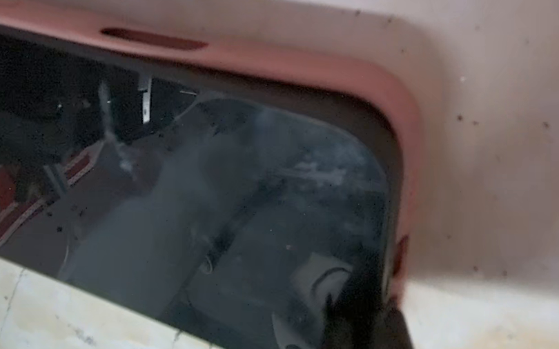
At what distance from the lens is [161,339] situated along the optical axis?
0.165 meters

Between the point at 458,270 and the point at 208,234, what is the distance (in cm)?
5.2

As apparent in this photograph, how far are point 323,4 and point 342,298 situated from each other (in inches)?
2.15

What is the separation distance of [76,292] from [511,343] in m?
0.133

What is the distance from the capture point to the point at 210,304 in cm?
11.9

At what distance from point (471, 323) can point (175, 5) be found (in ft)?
0.287

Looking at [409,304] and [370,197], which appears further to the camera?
[409,304]

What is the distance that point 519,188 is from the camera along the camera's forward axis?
3.08 inches

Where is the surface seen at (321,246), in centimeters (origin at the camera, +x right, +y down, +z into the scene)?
(0.9, 1.2, 9.2)

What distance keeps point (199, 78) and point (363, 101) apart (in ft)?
0.094

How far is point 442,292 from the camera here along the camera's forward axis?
0.332ft

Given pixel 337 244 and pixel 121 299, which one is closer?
pixel 337 244

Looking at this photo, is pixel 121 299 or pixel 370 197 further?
pixel 121 299

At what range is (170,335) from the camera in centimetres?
16.1

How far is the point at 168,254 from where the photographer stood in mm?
115

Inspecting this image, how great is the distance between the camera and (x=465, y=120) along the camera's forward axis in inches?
2.95

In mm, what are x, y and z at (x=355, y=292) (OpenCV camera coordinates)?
(15, 21, 94)

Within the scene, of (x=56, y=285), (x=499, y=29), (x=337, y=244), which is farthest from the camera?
(x=56, y=285)

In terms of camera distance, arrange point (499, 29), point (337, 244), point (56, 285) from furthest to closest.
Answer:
point (56, 285) > point (337, 244) > point (499, 29)

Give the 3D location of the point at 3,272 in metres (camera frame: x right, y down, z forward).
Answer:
(-0.090, 0.028, 0.183)

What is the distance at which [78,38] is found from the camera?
0.089m

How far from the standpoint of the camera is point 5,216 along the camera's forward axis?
0.446 ft

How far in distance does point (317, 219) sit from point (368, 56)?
0.030m
